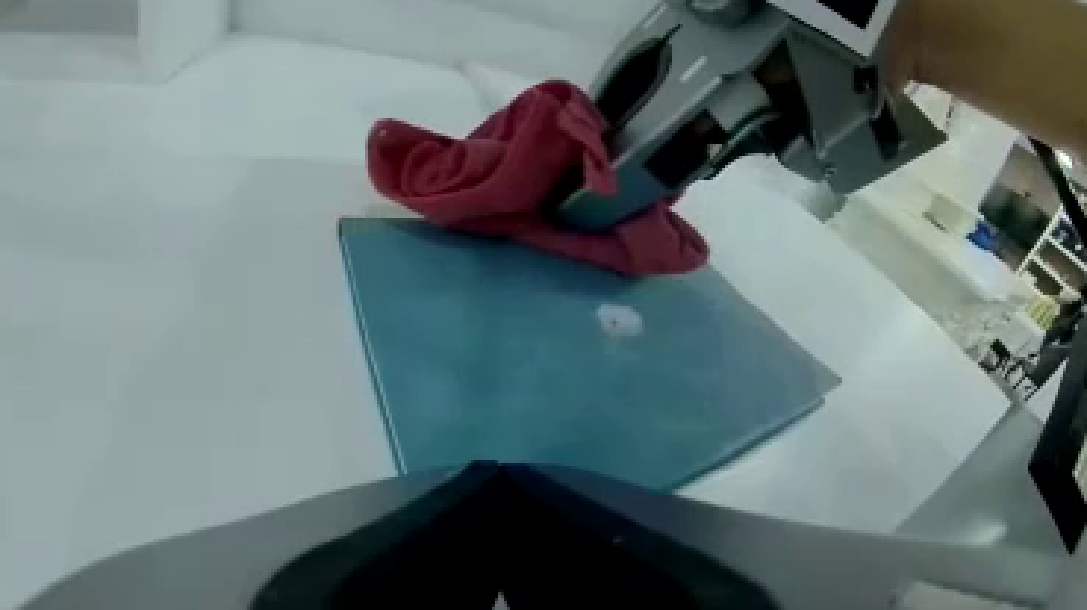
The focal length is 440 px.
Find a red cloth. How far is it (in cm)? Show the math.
Location: (487, 184)
Edges: (526, 242), (567, 82)
Apparent span = sqrt((567 - 526)**2 + (242 - 82)**2) = 165 px
True span ~ 7.4 cm
Distance = focal length * true span / apparent span = 440 * 7.4 / 165 = 19.7 cm
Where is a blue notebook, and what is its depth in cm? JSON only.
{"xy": [499, 352], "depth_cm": 15.0}
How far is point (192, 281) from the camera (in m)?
0.142
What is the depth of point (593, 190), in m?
0.179
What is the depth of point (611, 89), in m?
0.202
